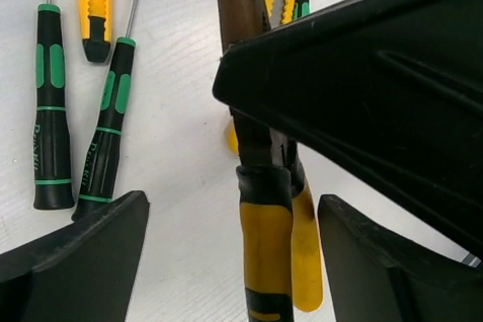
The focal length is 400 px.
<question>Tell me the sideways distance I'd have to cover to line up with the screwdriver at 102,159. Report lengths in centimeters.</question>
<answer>left: 6.7 cm</answer>
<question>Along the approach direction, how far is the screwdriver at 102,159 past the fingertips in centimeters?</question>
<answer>4.1 cm</answer>
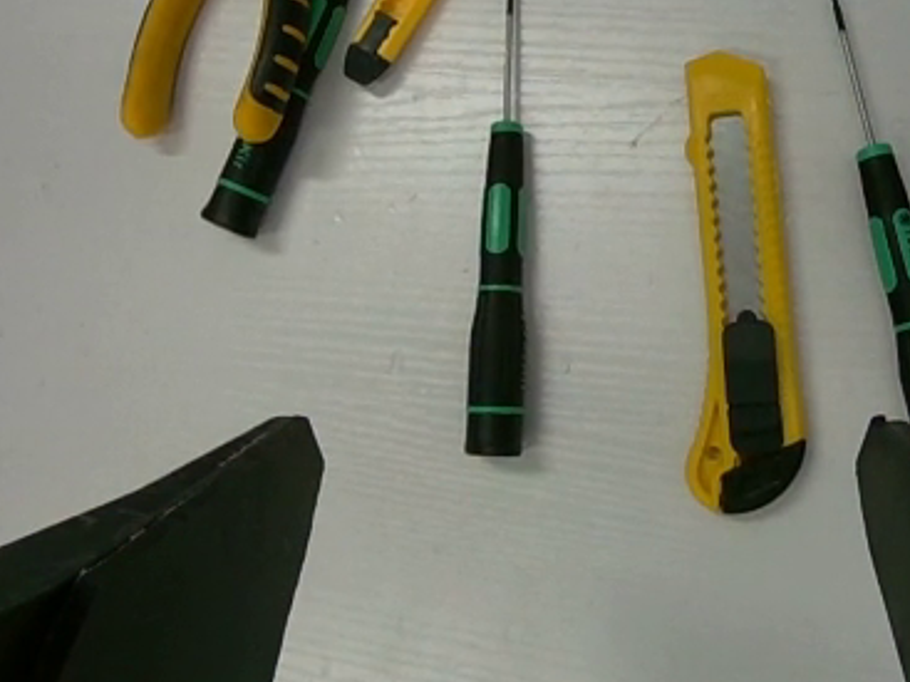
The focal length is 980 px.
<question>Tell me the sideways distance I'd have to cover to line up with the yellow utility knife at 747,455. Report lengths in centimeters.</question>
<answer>right: 4.4 cm</answer>
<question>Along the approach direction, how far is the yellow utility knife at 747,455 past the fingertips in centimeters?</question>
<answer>5.9 cm</answer>
